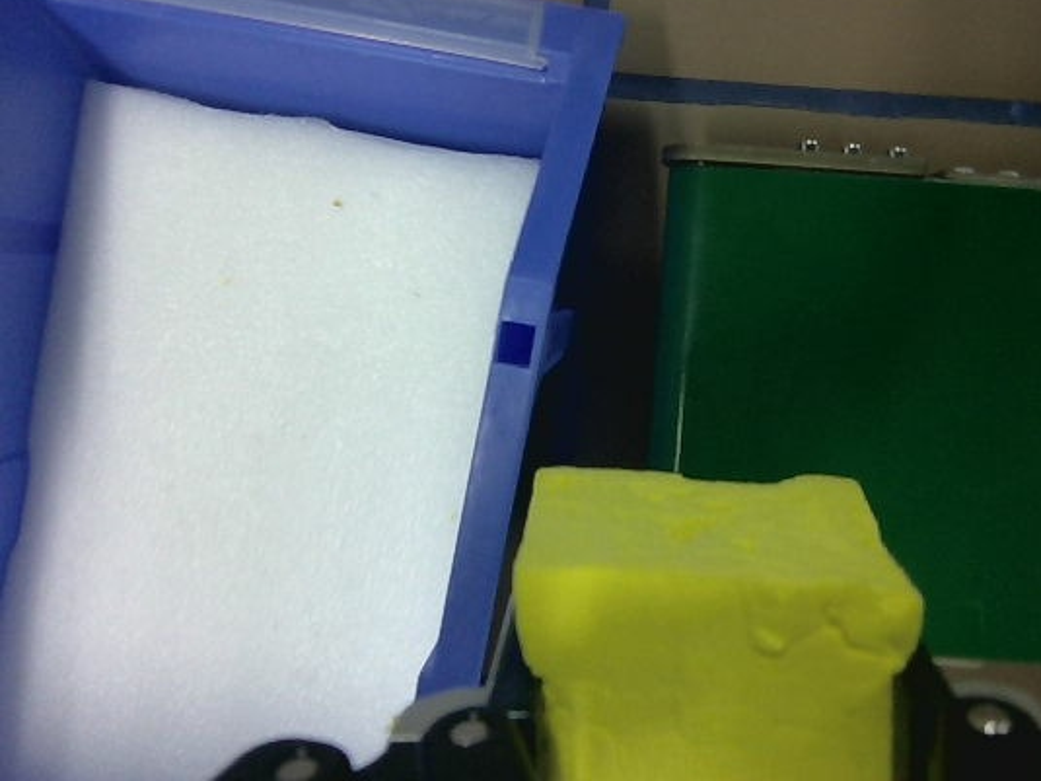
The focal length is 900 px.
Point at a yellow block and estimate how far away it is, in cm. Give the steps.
Pixel: (720, 630)
Opposite edges: (518, 624), (919, 624)
Size in pixels = 919 - 518 = 401 px
True size ~ 5.6 cm
Depth = focal length * true size / size in pixels = 900 * 5.6 / 401 = 12.6 cm
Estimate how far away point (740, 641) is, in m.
0.125
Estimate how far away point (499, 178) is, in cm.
32.0
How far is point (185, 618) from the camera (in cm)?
32.4
